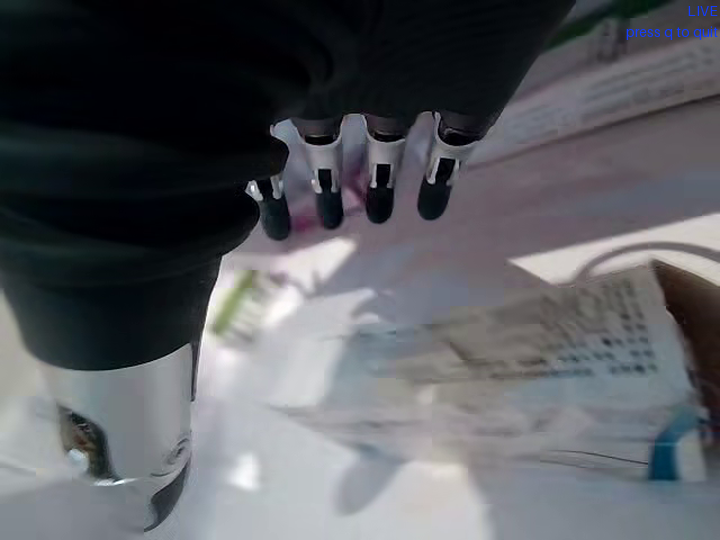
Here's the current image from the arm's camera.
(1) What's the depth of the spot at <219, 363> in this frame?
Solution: approximately 0.272 m
